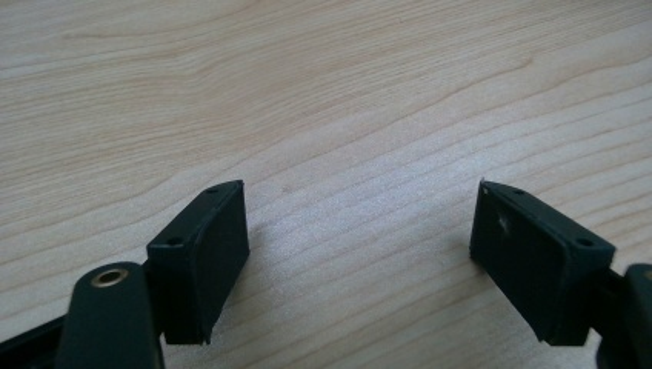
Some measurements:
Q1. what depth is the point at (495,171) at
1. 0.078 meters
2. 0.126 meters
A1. 2

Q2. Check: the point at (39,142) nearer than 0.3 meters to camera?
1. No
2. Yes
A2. 2

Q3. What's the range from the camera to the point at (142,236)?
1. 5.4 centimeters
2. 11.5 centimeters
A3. 2

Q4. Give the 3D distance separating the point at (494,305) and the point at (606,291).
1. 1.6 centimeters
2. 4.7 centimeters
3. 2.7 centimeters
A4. 2

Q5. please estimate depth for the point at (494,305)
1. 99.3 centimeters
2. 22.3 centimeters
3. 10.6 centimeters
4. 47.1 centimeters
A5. 3

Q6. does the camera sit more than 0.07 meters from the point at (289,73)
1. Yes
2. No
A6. 1

